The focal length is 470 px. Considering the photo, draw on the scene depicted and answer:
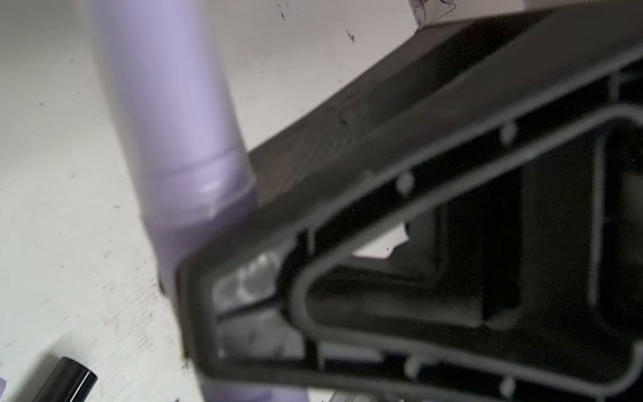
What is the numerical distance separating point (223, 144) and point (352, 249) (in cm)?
2.1

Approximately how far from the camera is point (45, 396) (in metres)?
0.21

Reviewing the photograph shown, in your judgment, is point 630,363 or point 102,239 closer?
point 630,363

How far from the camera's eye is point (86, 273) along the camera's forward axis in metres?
0.25

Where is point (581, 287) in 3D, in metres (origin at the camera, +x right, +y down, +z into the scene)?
(0.041, 0.012, 0.080)

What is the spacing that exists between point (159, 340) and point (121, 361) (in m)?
0.02

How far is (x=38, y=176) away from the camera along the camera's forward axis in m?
0.23

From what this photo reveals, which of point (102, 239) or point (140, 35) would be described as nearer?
point (140, 35)

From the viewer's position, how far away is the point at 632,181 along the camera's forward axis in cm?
7.2

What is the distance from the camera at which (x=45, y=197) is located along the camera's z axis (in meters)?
0.23

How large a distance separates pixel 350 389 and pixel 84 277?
22.0 centimetres

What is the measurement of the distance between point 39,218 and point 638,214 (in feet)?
0.81

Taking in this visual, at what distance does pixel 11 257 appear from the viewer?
219mm

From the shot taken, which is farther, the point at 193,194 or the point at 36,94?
the point at 36,94

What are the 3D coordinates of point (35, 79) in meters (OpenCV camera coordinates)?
(-0.154, -0.061, 0.236)

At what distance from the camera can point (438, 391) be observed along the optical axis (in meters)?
0.07

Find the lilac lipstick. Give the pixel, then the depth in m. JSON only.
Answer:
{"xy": [158, 57], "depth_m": 0.053}

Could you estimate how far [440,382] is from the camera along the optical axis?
7.3 cm
